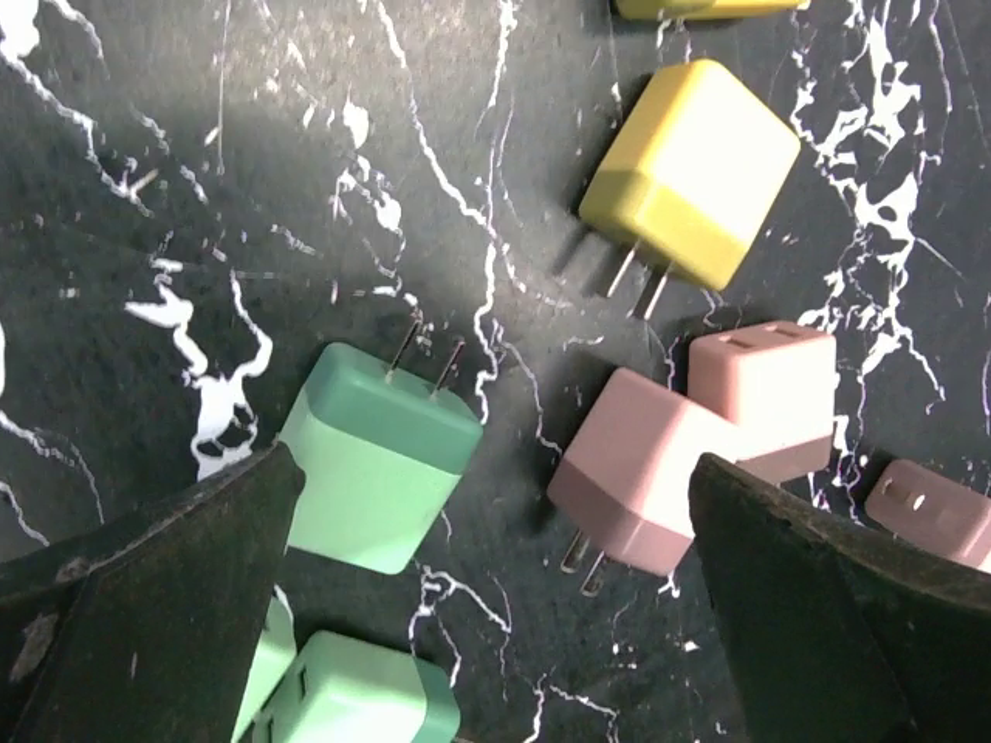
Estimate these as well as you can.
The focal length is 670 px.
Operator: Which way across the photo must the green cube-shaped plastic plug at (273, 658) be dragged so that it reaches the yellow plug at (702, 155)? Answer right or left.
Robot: right
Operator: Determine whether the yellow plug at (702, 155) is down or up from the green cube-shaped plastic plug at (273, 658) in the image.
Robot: up
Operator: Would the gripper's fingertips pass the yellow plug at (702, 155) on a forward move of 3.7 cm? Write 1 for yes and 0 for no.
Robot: 0
